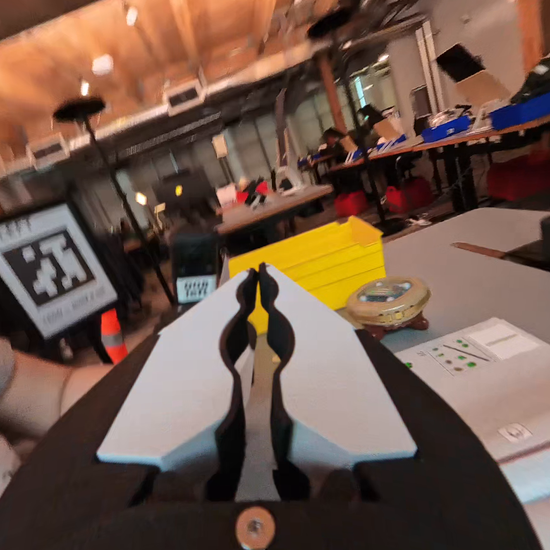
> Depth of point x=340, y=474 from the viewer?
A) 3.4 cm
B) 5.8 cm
B)
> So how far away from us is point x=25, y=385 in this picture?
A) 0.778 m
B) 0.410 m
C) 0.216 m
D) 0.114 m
B)
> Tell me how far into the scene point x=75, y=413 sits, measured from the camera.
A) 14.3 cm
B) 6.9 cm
B)
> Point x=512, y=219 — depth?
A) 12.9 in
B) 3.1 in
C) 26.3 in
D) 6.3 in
C)
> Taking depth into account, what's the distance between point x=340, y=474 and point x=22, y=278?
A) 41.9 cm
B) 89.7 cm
B)
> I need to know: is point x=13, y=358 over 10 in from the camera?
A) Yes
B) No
A)
